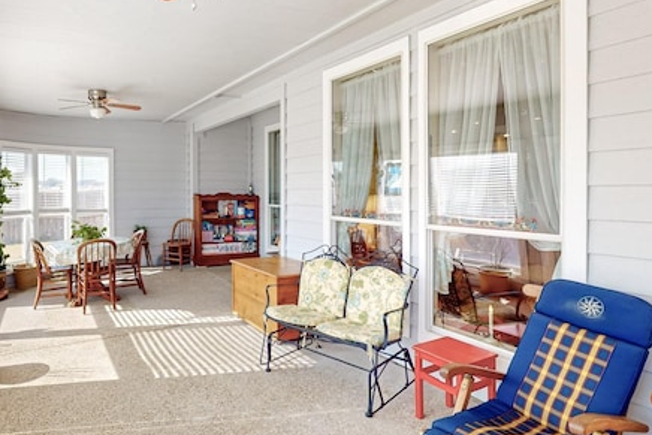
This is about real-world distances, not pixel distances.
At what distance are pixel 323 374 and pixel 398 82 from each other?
2381mm

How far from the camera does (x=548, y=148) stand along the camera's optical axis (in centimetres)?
282

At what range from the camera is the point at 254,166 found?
920 cm

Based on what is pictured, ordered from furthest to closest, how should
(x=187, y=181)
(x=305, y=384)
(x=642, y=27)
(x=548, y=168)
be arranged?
(x=187, y=181), (x=305, y=384), (x=548, y=168), (x=642, y=27)

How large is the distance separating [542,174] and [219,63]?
135 inches

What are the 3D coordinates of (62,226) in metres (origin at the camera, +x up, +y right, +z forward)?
(-0.15, -4.53, 8.14)

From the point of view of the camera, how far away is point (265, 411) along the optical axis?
3.15 metres

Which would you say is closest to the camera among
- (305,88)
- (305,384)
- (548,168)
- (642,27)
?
(642,27)

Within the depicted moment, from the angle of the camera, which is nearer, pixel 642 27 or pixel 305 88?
pixel 642 27

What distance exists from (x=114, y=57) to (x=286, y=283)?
2771mm

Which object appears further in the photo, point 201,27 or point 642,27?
point 201,27

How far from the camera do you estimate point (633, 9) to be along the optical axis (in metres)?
2.34

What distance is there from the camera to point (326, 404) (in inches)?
129

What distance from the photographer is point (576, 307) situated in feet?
7.93

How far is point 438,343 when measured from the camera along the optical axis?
332 centimetres

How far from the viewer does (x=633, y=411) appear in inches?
99.0

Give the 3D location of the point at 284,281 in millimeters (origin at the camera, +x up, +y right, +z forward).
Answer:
(-580, -379, 4417)

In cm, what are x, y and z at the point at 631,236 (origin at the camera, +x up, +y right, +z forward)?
(-9, 150, 243)

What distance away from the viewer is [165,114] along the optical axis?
26.4ft

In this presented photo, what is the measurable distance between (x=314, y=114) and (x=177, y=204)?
512 cm

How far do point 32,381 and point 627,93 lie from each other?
4.30 meters

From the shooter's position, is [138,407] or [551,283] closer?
[551,283]

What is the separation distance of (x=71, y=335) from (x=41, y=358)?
2.11 feet
